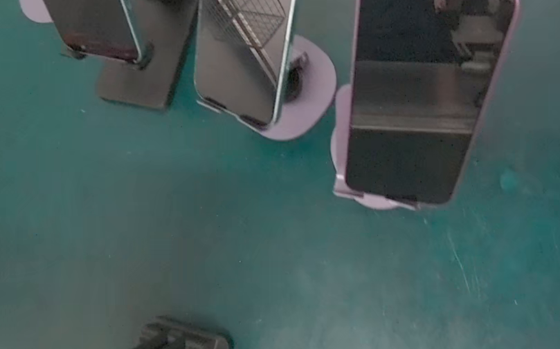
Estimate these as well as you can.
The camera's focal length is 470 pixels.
Prompt: the depth at the spot at <478, 291>?
Response: 12.0 inches.

Prompt: The spot at <347, 331> farther than the spot at <365, 149> by?
Response: 2.2 inches.

Prompt: Between the spot at <126, 322> and the spot at <547, 220>, what's closest to the camera?
Response: The spot at <547, 220>.

Prompt: What's the camera's distance to the spot at <484, 203>?
Response: 12.5 inches.

Prompt: I'd like the distance from the camera to the spot at <234, 60>.
Response: 12.6 inches.

Prompt: Give the 3D distance separating the spot at <234, 60> and the spot at <547, 220>.
Response: 9.4 inches.

Prompt: The spot at <478, 291> is how far from the spot at <365, 149>?
Response: 5.1 inches.

